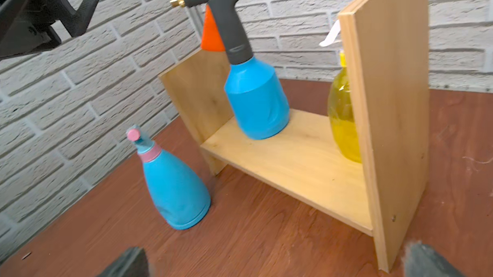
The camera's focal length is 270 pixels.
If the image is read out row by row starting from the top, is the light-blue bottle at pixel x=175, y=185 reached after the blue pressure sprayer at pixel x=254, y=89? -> yes
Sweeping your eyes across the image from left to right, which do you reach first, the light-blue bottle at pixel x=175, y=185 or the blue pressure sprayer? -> the light-blue bottle
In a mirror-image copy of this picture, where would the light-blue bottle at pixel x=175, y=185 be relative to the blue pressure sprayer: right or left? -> right
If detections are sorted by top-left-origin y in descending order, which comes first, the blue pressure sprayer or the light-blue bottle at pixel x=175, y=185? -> the light-blue bottle
